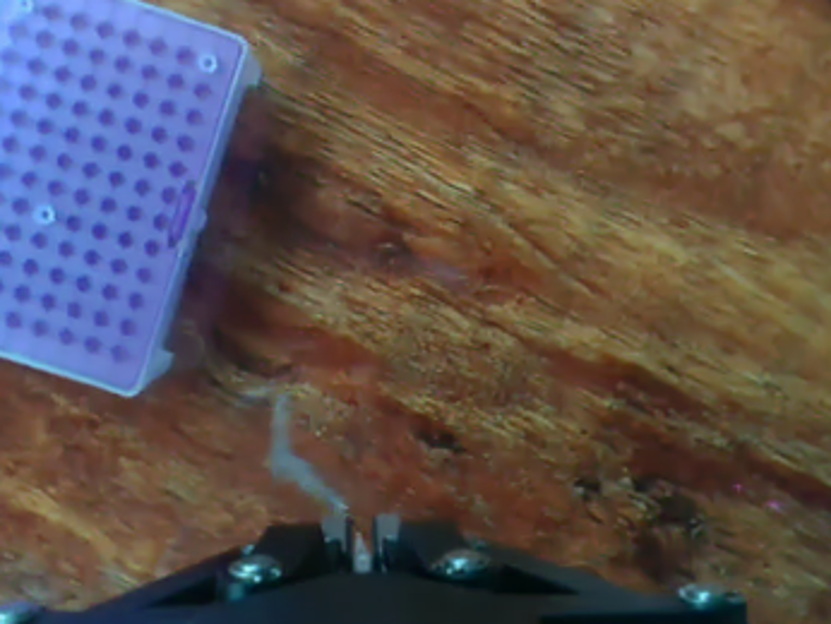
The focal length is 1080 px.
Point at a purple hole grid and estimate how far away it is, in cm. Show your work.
Pixel: (66, 214)
Opposite edges: (19, 362), (131, 2)
Span in pixels = sqrt((131 - 19)^2 + (362 - 2)^2) = 377 px
Actual span: about 12.2 cm
Depth = focal length * actual span / span in pixels = 1080 * 12.2 / 377 = 34.9 cm
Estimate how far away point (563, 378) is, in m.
0.392
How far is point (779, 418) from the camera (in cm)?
39.0
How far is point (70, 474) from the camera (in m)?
0.397
